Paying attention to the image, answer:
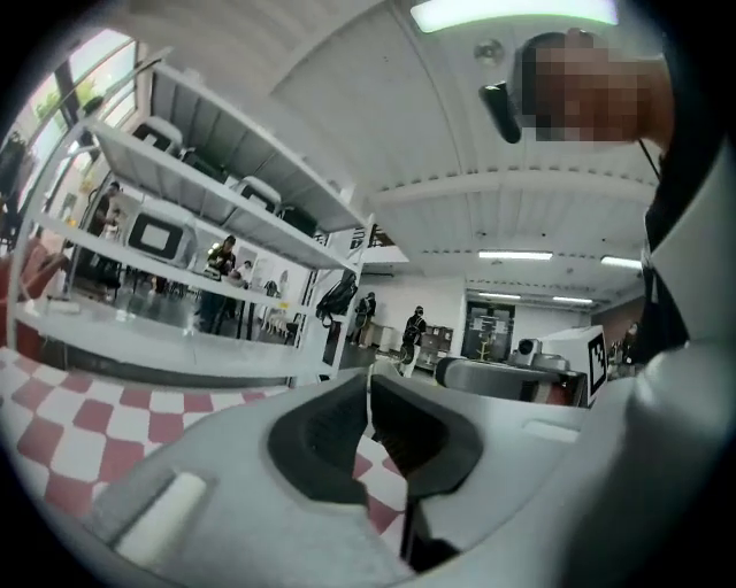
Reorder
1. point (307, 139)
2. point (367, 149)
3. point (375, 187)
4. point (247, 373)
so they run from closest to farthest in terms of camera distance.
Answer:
point (247, 373)
point (307, 139)
point (367, 149)
point (375, 187)

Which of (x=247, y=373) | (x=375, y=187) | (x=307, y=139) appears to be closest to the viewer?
(x=247, y=373)

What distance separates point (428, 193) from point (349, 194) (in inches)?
43.90

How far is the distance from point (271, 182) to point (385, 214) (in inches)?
87.42

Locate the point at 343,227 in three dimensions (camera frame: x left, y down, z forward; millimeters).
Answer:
(266, -680, 1744)

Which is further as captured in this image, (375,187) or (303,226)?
(375,187)

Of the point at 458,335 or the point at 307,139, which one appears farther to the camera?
the point at 458,335

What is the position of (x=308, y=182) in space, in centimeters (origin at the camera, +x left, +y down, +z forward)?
(44.6, -82.8, 112.9)

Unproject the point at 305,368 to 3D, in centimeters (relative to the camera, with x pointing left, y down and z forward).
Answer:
(47.4, 56.6, 119.6)

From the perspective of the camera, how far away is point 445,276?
215.45 inches

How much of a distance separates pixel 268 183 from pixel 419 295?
531.1 cm

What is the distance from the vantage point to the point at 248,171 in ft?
3.452

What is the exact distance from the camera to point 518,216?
2.140 meters

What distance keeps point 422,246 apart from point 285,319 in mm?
3631

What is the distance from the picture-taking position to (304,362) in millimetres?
1327

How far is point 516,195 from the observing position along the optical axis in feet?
5.887

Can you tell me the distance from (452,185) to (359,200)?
127.9cm

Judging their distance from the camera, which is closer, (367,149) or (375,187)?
(367,149)

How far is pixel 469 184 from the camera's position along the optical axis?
6.040 ft

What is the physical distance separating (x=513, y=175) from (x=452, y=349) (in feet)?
15.305

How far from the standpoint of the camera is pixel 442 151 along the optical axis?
64.46 inches

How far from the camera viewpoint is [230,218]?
941mm

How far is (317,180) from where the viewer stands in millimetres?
1113
